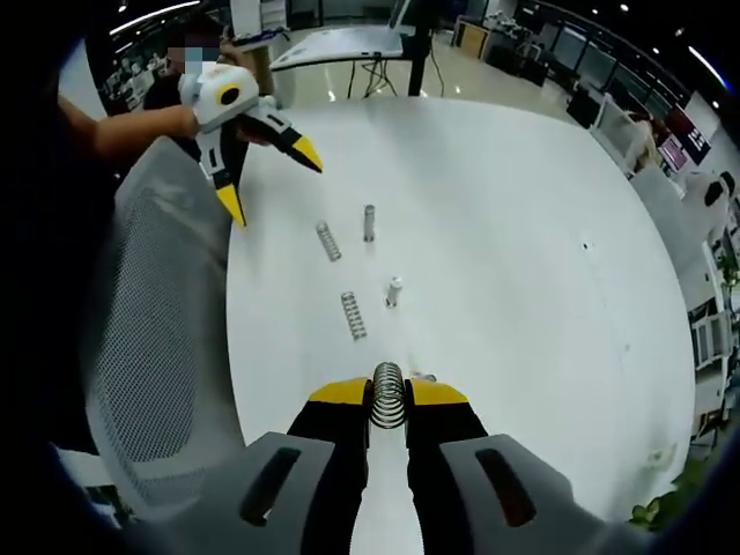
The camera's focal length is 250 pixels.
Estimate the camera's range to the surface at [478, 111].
About 50.4 cm.
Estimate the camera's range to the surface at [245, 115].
About 20.8 cm.
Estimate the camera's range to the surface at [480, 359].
About 25.5 cm.
